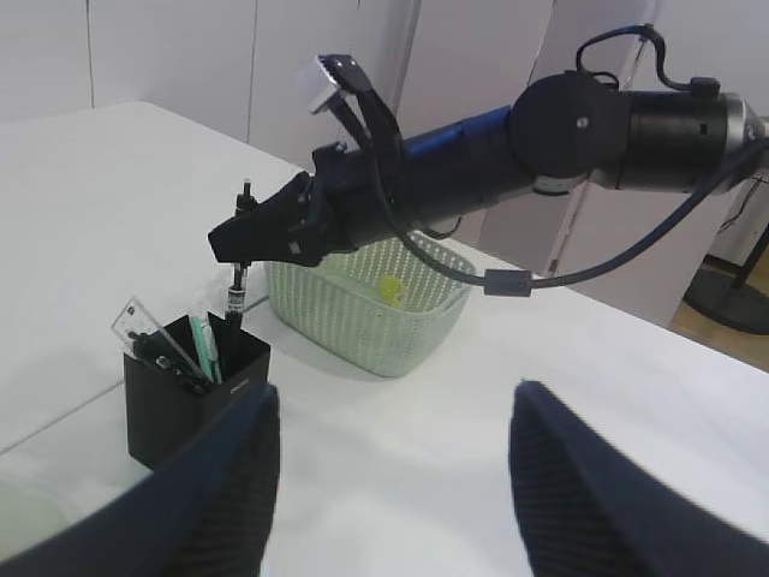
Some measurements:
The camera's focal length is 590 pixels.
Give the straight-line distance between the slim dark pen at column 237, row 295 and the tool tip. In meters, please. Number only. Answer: 0.35
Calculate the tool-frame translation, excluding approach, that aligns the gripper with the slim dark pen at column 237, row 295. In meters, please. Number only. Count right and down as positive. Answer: -0.12, 0.11
